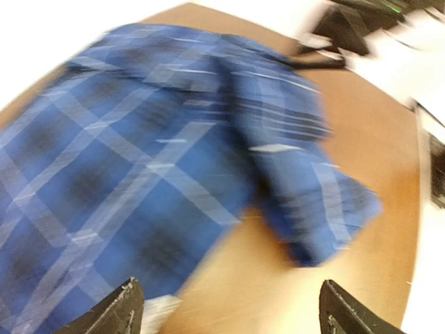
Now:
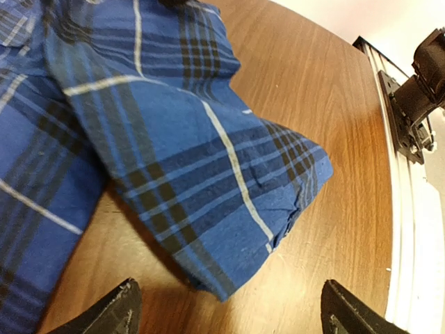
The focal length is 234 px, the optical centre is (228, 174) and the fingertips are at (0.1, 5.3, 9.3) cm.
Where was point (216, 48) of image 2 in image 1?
[318, 121]
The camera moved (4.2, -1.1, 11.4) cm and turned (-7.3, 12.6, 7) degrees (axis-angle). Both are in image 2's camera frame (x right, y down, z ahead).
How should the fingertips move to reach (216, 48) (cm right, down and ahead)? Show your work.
Match in image 1: (318, 121)
Lens distortion: too large to triangulate
Depth by eye ≈ 18.4 cm
Right of the camera ≈ -1.0 cm
Down from the camera ≈ -11.0 cm
Offset = (right, down, depth) - fingertips = (-1.0, -11.0, 18.4) - (0.1, 5.3, 9.3) = (-1.1, -16.3, 9.1) cm
Is that point where the fingertips would close? no
